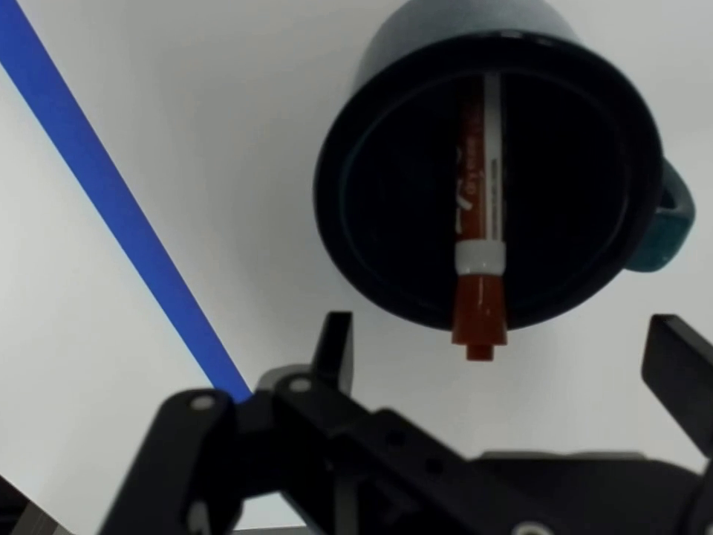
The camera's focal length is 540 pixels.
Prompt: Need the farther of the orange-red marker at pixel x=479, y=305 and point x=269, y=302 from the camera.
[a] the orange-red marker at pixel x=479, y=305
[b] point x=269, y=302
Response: [b]

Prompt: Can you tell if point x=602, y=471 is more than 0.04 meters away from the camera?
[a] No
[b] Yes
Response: [b]

